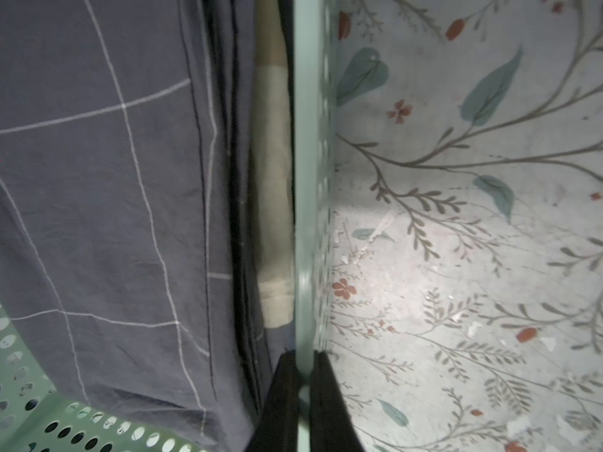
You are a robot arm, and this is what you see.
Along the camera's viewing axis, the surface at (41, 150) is twelve centimetres out.
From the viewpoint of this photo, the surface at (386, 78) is thirteen centimetres away.
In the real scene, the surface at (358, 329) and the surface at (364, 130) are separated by twelve centimetres, point to point.
